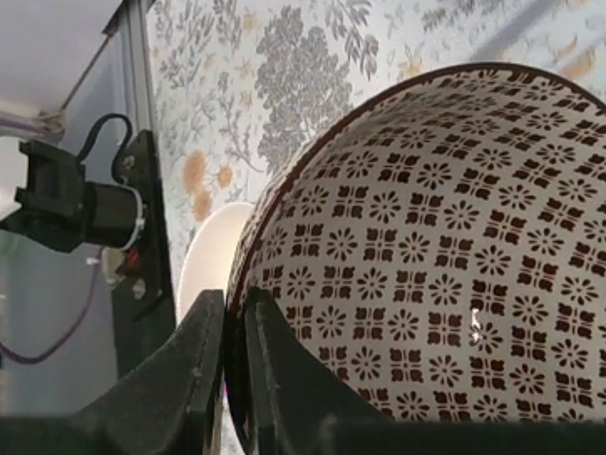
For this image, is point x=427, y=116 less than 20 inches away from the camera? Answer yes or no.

yes

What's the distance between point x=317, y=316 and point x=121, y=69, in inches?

approx. 27.3 inches

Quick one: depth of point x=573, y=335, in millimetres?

approx. 185 millimetres

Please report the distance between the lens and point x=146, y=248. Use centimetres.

approx. 63.9 centimetres

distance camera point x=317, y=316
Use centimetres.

approx. 17.5 centimetres

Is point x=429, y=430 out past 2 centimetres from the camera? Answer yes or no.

yes

